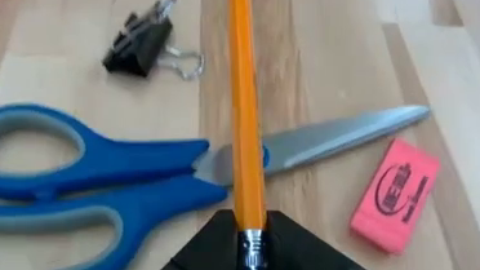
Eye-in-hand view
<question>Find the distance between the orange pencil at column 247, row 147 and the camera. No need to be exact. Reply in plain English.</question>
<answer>The camera is separated from the orange pencil at column 247, row 147 by 11 centimeters.</answer>
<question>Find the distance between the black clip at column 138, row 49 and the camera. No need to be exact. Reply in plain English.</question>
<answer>The camera is separated from the black clip at column 138, row 49 by 17 centimeters.</answer>
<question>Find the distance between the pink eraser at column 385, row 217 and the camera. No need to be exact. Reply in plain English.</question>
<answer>The camera is separated from the pink eraser at column 385, row 217 by 15 centimeters.</answer>
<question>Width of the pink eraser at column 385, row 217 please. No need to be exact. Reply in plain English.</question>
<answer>The physical width of the pink eraser at column 385, row 217 comes out to 2 centimeters.</answer>
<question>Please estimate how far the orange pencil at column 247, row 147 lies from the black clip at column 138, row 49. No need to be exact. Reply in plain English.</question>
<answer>Measured in 3D, the distance from the orange pencil at column 247, row 147 to the black clip at column 138, row 49 is 9 centimeters.</answer>
